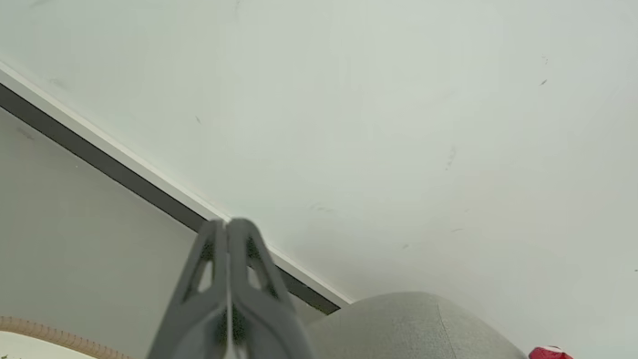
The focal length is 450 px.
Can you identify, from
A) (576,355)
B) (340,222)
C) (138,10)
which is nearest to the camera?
(138,10)

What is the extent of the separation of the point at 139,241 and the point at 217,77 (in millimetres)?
308

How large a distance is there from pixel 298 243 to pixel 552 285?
570 mm

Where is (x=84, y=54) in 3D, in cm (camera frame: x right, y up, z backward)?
(-34.7, 19.1, -61.2)

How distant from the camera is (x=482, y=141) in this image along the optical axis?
0.81 meters

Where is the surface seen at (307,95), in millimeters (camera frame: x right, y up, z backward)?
(-20, 132, -710)

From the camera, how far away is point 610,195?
91.7cm

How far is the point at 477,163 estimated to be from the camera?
0.84 meters

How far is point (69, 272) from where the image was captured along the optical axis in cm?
57.6

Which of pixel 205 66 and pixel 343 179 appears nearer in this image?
pixel 205 66

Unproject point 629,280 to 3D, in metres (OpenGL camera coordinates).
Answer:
(0.652, -0.217, -1.086)

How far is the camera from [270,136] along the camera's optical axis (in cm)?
74.8

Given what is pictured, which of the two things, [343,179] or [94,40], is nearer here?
[94,40]

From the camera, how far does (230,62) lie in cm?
65.9

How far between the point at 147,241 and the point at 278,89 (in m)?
0.34

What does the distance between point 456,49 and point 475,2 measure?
0.218ft

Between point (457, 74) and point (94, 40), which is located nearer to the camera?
point (94, 40)

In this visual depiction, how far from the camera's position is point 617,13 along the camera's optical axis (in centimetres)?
70.2

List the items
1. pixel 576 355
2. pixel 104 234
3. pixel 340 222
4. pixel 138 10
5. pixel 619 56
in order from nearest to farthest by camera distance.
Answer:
pixel 138 10, pixel 104 234, pixel 619 56, pixel 340 222, pixel 576 355

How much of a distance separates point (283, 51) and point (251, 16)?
0.230 ft

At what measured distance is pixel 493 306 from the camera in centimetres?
110.6

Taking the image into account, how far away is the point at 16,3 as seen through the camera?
0.55m

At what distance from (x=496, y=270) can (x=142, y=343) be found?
74.5 centimetres
